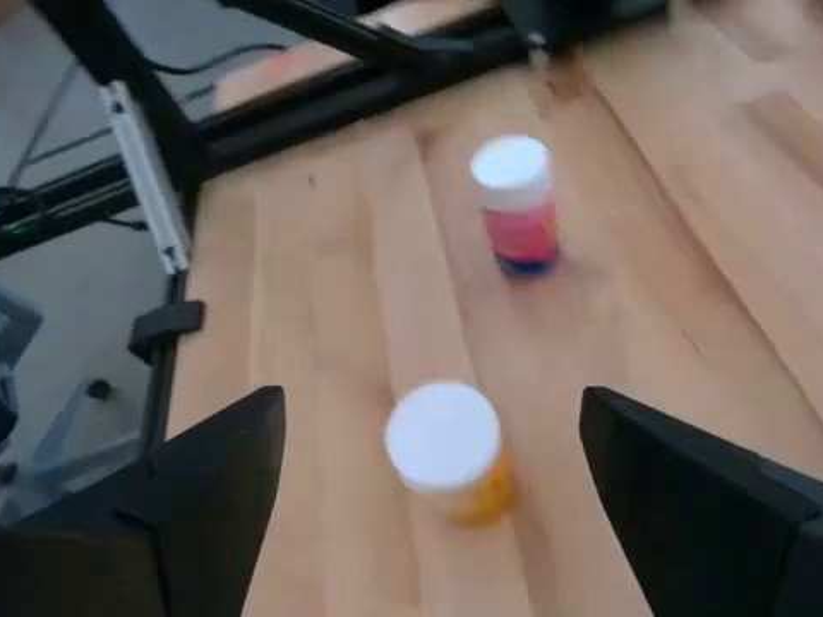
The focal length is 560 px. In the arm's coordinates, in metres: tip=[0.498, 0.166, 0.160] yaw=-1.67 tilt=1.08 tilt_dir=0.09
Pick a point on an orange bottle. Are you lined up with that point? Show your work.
Orange bottle: pixel (446, 449)
Spot straight below the gripper: (547, 596)
Offset right in the picture ≈ -0.022 m
Offset up in the picture ≈ 0.039 m
Picture right, in the arm's axes = (cos(yaw), sin(yaw)) = (cos(-1.67), sin(-1.67)) = (-0.099, -0.995)
Picture up, in the arm's axes = (-sin(yaw), cos(yaw)) = (0.995, -0.099)
Move = offset right · picture right + offset up · picture up = -0.022 · (-0.099, -0.995) + 0.039 · (0.995, -0.099) = (0.041, 0.018) m
Target = tip + move = (0.498, 0.166) + (0.041, 0.018) = (0.539, 0.184) m
Distance to move = √(0.041² + 0.018²) = 0.045 m
Lined up (within 0.02 m)? 0.045 ≥ 0.02, so no
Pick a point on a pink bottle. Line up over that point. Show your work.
Pink bottle: pixel (515, 204)
Spot straight below the gripper: (547, 596)
Offset right in the picture ≈ 0.023 m (measured parallel to the ground, though from here the point appears left of the landing spot)
Offset up in the picture ≈ 0.165 m
Picture right, in the arm's axes = (cos(yaw), sin(yaw)) = (cos(-1.67), sin(-1.67)) = (-0.099, -0.995)
Picture up, in the arm's axes = (-sin(yaw), cos(yaw)) = (0.995, -0.099)
Move = offset right · picture right + offset up · picture up = 0.023 · (-0.099, -0.995) + 0.165 · (0.995, -0.099) = (0.162, -0.039) m
Target = tip + move = (0.498, 0.166) + (0.162, -0.039) = (0.660, 0.127) m
Distance to move = √(0.162² + (-0.039)²) = 0.167 m
Lined up to begin with (within 0.02 m)? 0.167 ≥ 0.02, so no
